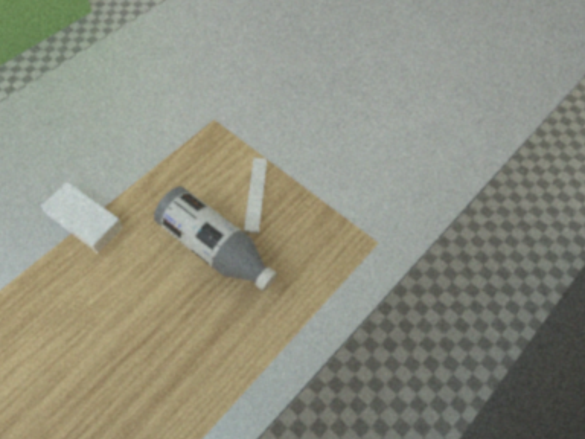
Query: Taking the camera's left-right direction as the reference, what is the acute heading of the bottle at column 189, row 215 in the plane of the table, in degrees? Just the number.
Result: 38
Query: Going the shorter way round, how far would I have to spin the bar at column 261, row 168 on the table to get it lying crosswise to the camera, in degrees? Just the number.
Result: 86
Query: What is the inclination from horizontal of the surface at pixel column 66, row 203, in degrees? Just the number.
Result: 0
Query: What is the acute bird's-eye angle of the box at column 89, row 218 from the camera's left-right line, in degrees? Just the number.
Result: 34
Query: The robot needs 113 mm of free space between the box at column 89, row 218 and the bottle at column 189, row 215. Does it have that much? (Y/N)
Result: N
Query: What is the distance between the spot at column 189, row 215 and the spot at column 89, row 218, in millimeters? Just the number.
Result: 154
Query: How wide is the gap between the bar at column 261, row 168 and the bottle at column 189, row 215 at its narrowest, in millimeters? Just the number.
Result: 19
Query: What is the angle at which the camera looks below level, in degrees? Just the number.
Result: 61
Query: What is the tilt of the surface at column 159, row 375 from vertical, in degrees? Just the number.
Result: 90
